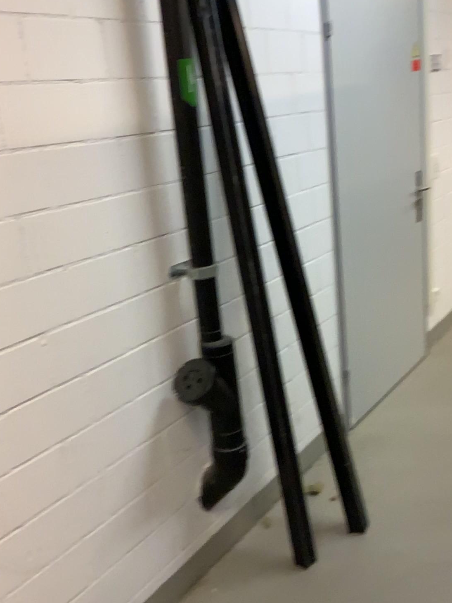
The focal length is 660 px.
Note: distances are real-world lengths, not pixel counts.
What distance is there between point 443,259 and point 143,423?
263 cm

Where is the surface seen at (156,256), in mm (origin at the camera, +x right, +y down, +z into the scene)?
(-207, -134, 1968)

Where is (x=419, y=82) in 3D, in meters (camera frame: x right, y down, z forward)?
(1.05, -1.19, 3.54)

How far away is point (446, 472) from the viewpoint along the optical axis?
2.71 metres

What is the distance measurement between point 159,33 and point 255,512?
1.73 meters

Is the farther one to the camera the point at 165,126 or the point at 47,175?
the point at 165,126

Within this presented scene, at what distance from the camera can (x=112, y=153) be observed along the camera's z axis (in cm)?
179

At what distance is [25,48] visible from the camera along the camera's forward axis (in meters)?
1.54

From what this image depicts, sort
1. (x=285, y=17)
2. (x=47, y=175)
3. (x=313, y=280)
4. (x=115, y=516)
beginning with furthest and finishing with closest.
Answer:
1. (x=313, y=280)
2. (x=285, y=17)
3. (x=115, y=516)
4. (x=47, y=175)

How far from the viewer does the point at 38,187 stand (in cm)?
161

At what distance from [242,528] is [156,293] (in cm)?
104

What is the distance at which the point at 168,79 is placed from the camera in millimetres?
1929

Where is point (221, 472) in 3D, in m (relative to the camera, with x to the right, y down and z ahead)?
(-0.02, 0.58, 2.26)

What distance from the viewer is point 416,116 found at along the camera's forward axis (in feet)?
11.6

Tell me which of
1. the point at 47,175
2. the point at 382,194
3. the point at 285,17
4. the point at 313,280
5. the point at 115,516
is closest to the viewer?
the point at 47,175

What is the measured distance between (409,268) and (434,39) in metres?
1.30

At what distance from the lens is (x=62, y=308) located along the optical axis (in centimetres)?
170

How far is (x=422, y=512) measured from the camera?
8.12 feet

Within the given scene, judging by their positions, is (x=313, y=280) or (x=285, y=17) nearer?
(x=285, y=17)

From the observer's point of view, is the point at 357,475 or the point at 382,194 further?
the point at 382,194

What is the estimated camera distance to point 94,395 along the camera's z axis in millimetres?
1811

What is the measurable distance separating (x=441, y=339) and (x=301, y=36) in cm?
229

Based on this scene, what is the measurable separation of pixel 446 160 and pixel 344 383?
1712 millimetres
